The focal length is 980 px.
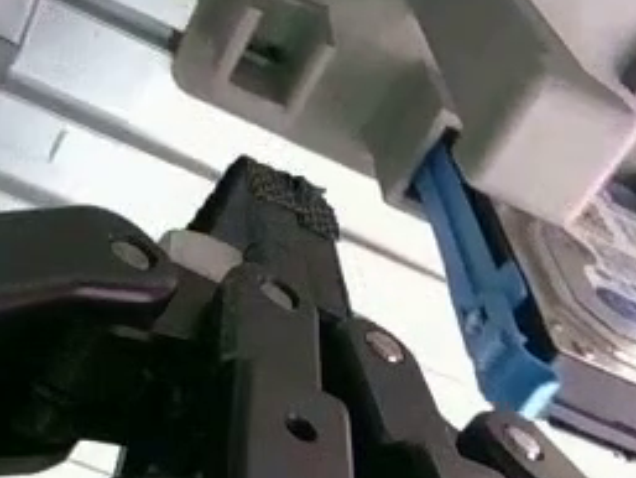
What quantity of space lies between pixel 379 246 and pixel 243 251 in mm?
247

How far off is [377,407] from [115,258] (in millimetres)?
35

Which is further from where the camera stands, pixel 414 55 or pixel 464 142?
pixel 414 55

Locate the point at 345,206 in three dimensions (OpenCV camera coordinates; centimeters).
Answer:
(1.0, -1.2, 38.0)

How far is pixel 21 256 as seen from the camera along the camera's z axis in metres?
0.102

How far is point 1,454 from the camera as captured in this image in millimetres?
103

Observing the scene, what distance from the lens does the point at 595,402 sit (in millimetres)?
234

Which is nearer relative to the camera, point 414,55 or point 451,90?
point 451,90

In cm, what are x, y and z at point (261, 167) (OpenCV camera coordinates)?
(-1.0, -1.2, 17.2)

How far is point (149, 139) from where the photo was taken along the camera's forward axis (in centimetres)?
36.2

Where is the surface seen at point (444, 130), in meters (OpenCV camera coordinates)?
(0.040, -0.035, 0.325)

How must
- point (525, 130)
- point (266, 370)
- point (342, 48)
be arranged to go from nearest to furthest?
point (266, 370) → point (525, 130) → point (342, 48)

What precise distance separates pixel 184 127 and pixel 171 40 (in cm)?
3.3

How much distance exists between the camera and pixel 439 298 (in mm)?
407

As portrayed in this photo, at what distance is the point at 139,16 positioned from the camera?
13.34 inches

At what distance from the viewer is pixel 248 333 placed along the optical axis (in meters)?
0.112

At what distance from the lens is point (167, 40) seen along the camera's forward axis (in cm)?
34.4

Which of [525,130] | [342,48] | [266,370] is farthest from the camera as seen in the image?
[342,48]

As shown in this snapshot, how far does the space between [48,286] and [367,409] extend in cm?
4.1

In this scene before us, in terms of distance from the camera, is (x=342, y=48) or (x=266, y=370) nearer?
(x=266, y=370)

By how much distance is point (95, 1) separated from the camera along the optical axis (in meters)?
0.335

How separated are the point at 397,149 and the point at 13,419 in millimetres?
244

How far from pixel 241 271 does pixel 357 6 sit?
0.228 meters
